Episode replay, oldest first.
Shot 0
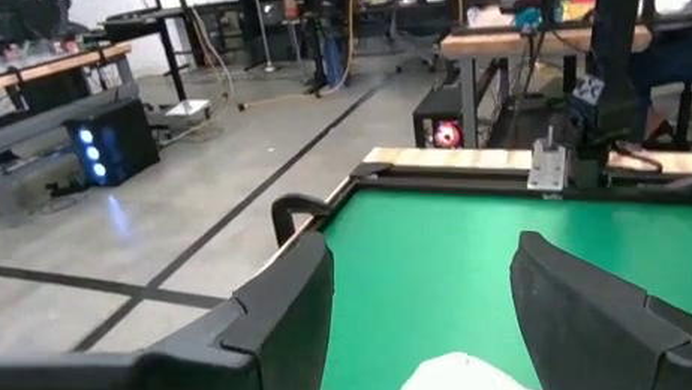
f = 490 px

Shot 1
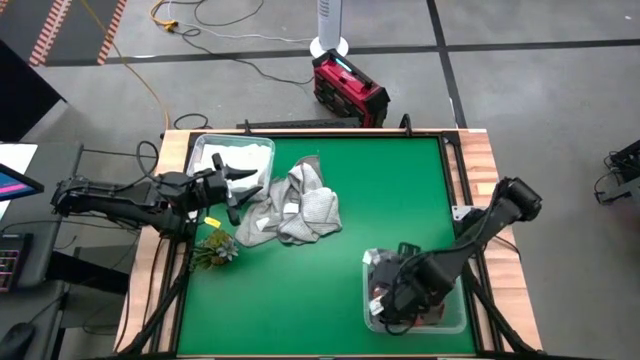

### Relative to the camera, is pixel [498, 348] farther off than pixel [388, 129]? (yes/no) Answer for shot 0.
No.

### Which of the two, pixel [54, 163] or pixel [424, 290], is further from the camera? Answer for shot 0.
Pixel [54, 163].

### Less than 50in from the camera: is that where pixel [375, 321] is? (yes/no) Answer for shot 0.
Yes.

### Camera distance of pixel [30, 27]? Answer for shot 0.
133.2in.

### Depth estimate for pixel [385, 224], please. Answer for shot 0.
28.8in.

